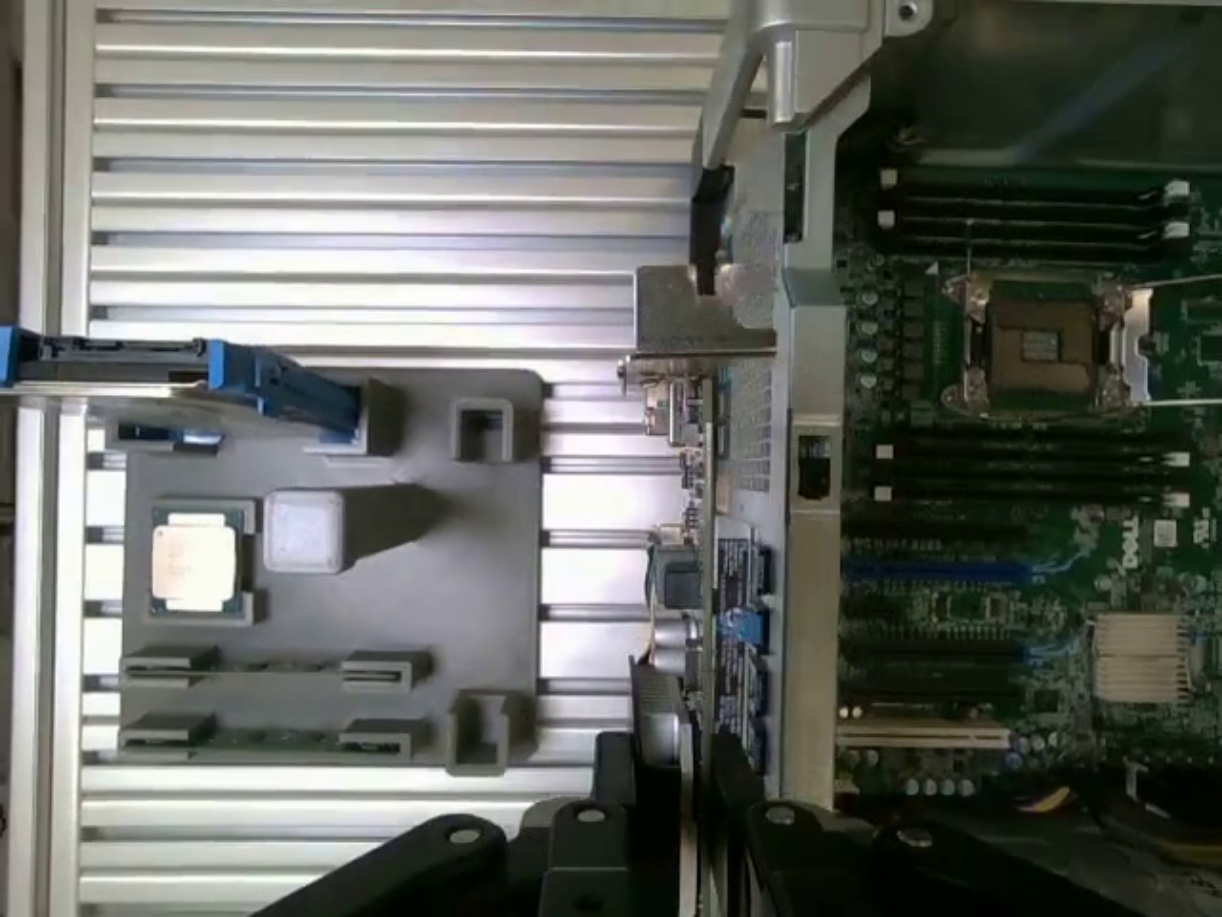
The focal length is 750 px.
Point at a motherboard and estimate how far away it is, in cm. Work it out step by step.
Pixel: (1033, 505)
Opposite edges: (1029, 172), (1029, 782)
Apparent size = 782 - 172 = 610 px
True size ≈ 31.2 cm
Depth = focal length · true size / apparent size = 750 · 31.2 / 610 = 38.4 cm
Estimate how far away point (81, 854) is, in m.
0.398
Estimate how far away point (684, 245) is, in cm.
40.8
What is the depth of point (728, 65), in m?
0.280
